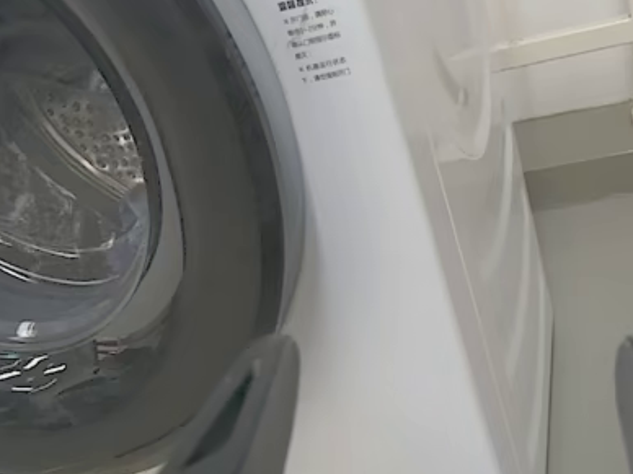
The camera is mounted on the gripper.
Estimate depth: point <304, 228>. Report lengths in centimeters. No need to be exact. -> 47 centimeters
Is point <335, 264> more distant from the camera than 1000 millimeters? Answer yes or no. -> no
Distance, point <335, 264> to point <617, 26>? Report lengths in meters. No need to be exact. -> 0.81 meters
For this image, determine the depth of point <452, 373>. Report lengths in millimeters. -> 500 millimeters
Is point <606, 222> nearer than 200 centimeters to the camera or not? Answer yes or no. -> yes
